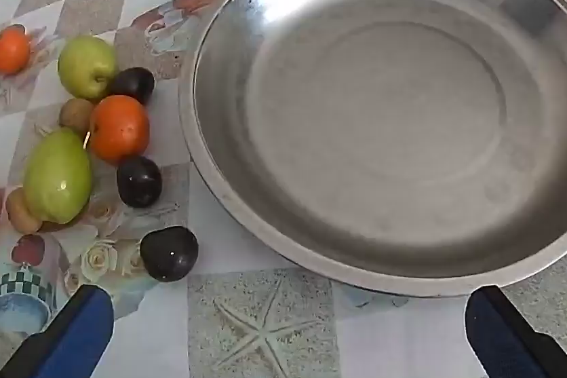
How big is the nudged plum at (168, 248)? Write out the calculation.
Real size ≈ 2.4 cm
Edge pixels: (163, 228), (177, 280)
Size in the image = sqrt((177 - 163)^2 + (280 - 228)^2) = 54 px
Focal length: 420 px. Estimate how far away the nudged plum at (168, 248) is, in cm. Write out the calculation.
Depth = focal length * real size / size in the image = 420 * 2.4 / 54 = 18.7 cm
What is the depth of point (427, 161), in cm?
20.1
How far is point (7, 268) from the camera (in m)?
0.20
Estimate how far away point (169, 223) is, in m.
0.20
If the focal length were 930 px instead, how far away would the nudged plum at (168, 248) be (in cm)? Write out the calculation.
Depth = focal length * real size / size in the image = 930 * 2.4 / 54 = 41.3 cm
